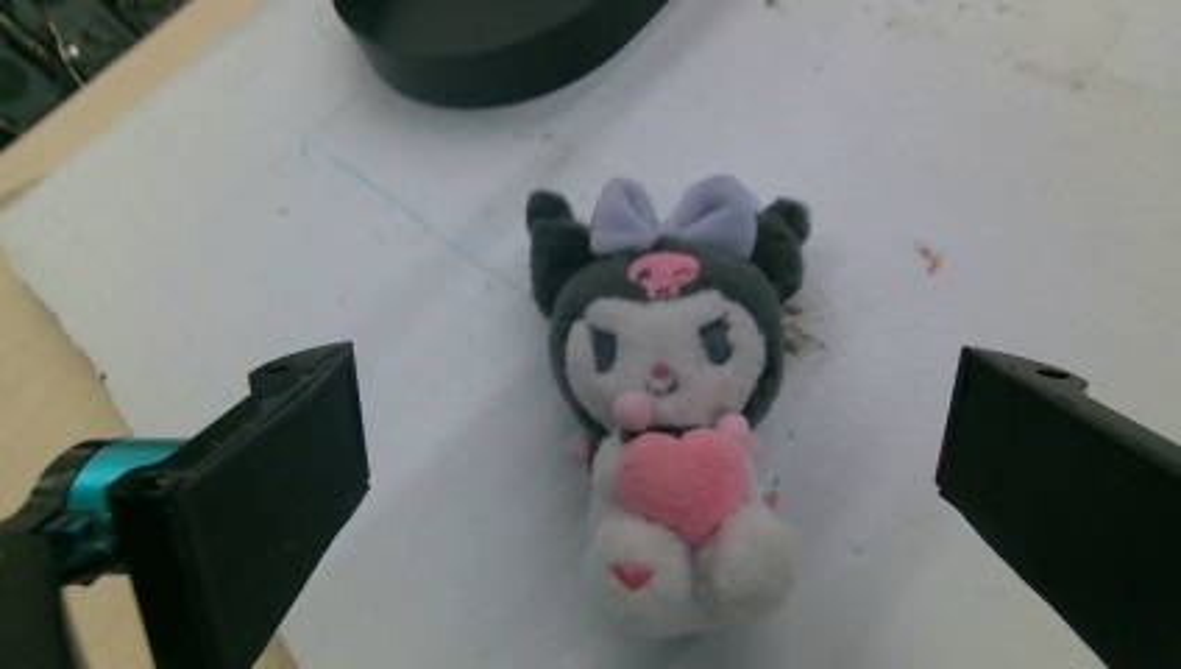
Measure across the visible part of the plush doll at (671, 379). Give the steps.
Actual size ~ 10.8 cm
Endpoints: (667, 220), (678, 635)
Apparent size = sqrt((678 - 667)**2 + (635 - 220)**2) = 415 px
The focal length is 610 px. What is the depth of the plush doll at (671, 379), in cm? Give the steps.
Depth = focal length * actual size / apparent size = 610 * 10.8 / 415 = 15.9 cm
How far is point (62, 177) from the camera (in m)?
0.301
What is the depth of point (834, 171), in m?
0.221
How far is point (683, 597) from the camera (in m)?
0.130
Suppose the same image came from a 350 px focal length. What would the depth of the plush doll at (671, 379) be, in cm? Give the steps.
Depth = focal length * actual size / apparent size = 350 * 10.8 / 415 = 9.1 cm
